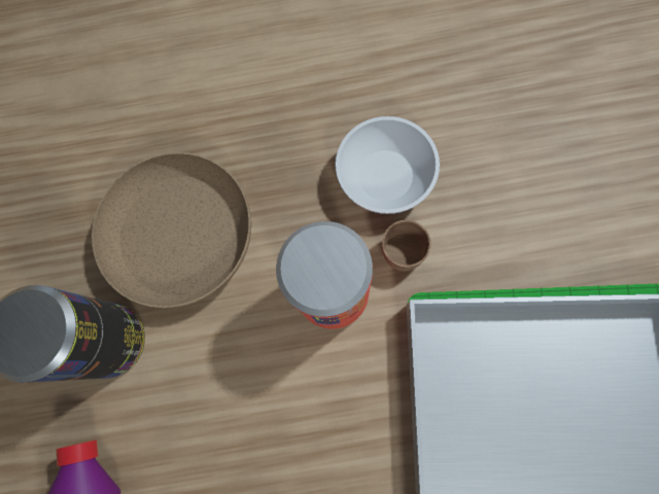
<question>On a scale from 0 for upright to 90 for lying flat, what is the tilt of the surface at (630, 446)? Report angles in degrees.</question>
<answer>90</answer>
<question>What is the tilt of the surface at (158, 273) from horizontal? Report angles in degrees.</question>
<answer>0</answer>
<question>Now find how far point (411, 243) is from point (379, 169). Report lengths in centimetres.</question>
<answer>7.8</answer>
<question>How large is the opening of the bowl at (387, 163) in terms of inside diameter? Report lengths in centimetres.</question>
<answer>8.6</answer>
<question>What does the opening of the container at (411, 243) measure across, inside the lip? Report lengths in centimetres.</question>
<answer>3.8</answer>
